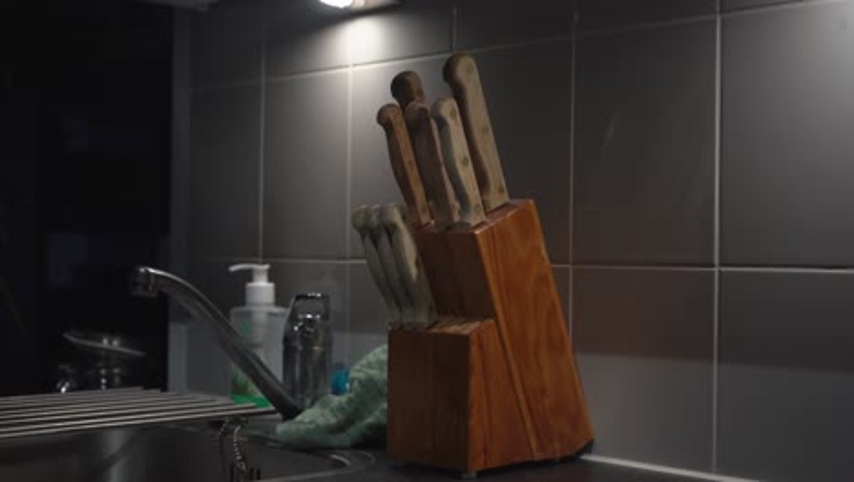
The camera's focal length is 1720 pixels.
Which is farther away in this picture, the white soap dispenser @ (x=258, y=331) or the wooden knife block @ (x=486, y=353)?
white soap dispenser
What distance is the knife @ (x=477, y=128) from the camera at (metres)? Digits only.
1.46
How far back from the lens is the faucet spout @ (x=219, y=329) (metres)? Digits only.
1.66
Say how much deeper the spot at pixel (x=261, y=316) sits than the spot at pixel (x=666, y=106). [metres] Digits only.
0.31
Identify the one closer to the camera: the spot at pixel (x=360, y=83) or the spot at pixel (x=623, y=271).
spot at pixel (x=623, y=271)
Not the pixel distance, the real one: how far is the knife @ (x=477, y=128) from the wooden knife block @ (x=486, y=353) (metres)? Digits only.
0.19
